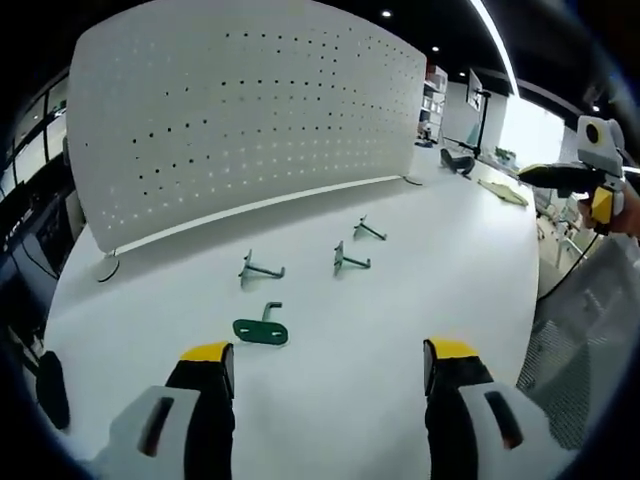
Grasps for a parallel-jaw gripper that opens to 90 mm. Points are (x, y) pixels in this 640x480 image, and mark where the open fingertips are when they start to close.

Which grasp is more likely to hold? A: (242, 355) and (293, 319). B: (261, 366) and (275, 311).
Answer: B

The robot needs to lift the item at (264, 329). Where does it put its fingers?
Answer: [[217, 328], [311, 342]]

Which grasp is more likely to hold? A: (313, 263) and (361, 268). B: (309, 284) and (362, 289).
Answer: A

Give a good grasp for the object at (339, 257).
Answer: [[324, 259], [350, 261]]

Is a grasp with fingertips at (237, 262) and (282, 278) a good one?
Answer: Yes

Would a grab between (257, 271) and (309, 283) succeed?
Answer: No

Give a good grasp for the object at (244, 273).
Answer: [[232, 261], [270, 288]]

